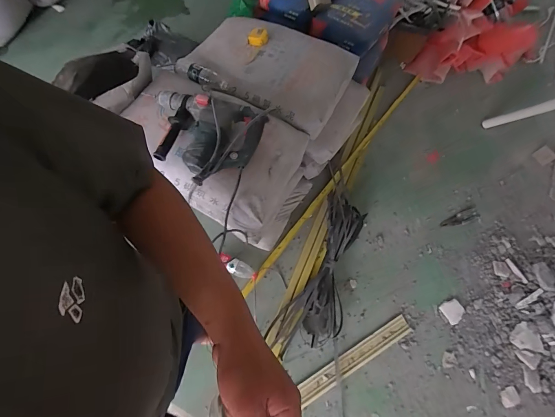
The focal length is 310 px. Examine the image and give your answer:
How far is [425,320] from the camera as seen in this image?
136.6 centimetres

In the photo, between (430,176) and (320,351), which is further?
(430,176)

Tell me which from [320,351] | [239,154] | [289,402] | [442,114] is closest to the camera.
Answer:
[289,402]

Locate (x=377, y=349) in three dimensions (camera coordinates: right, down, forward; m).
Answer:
(0.409, 0.571, 1.323)

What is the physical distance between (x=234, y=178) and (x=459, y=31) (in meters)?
1.314

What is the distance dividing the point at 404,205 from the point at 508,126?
700mm

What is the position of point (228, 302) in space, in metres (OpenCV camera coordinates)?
(-0.053, 0.100, 0.341)

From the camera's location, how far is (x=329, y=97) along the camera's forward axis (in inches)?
37.53

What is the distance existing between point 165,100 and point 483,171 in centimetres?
151.3

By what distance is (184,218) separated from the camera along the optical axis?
0.374 meters

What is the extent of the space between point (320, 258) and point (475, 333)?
0.712 meters

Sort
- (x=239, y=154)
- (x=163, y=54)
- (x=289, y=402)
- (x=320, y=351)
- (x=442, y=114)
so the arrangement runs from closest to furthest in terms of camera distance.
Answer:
1. (x=289, y=402)
2. (x=239, y=154)
3. (x=320, y=351)
4. (x=163, y=54)
5. (x=442, y=114)

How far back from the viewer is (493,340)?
1.362 meters

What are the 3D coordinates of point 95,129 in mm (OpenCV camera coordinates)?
(-174, -75, 284)

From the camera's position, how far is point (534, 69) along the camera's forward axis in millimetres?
1738

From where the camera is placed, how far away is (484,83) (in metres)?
1.579

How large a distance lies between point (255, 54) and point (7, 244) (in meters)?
0.954

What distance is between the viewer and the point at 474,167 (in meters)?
1.554

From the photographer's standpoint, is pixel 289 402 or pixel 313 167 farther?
pixel 313 167

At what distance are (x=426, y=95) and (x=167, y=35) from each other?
4.533ft

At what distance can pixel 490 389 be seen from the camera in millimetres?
1308

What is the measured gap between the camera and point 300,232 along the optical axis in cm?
145.0
